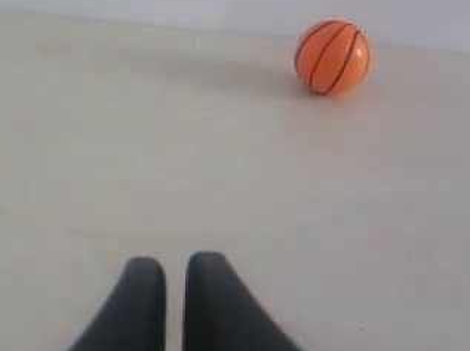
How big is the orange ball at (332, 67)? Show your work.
Actual size ≈ 5.9 cm
Opposite edges: (332, 19), (332, 94)
Size in the image = 94 − 19 = 75 px
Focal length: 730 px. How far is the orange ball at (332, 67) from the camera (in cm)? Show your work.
Distance from the camera = focal length × actual size / size in the image = 730 × 5.9 / 75 = 57.4 cm
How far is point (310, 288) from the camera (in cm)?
40.6
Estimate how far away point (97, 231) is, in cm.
42.9
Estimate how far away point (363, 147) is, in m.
0.541
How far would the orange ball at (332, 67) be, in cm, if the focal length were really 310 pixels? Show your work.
Distance from the camera = focal length × actual size / size in the image = 310 × 5.9 / 75 = 24.4 cm
